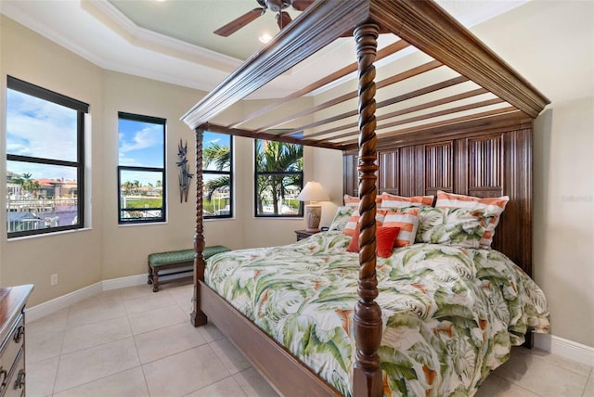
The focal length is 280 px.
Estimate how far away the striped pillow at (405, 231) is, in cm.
235.4
